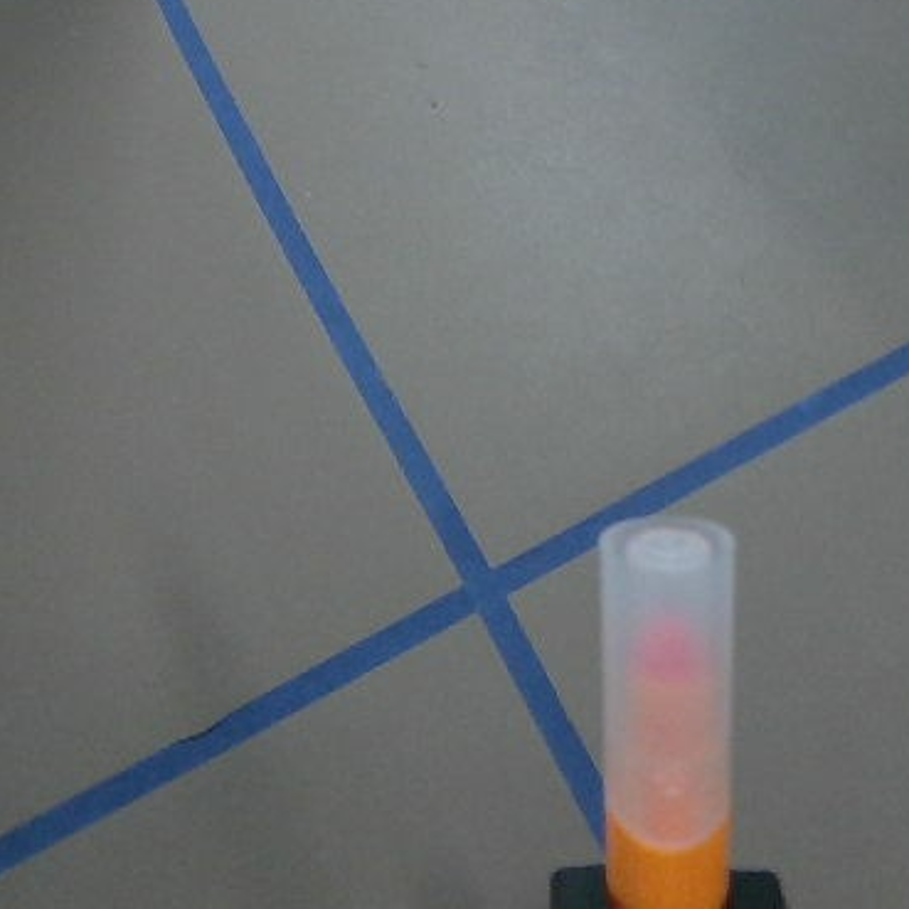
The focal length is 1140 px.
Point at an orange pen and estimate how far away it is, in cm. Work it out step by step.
Location: (666, 565)
Opposite edges: (607, 713), (730, 713)
Size in pixels = 730 − 607 = 123 px
Real size ≈ 1.6 cm
Distance from the camera = focal length × real size ÷ size in pixels = 1140 × 1.6 ÷ 123 = 14.8 cm
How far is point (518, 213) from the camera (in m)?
0.435
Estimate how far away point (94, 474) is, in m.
0.395
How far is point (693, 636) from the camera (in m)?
0.147
